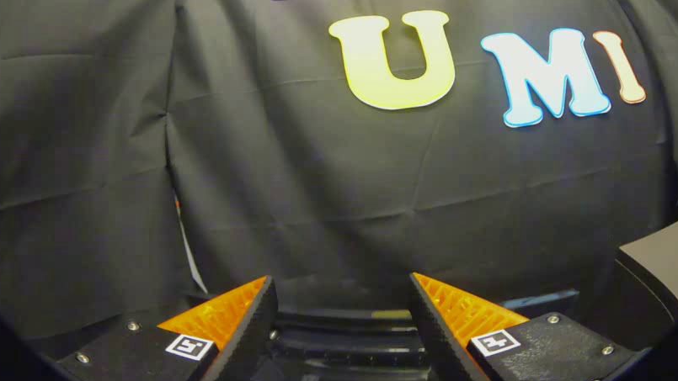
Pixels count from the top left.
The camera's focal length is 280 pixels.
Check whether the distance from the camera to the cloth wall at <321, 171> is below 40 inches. Yes
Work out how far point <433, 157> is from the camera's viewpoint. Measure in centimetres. 57.8 centimetres
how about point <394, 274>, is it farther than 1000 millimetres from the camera No
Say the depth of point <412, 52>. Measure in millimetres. 574 millimetres
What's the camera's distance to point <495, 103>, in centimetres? 54.9 centimetres
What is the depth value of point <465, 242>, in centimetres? 57.9 centimetres
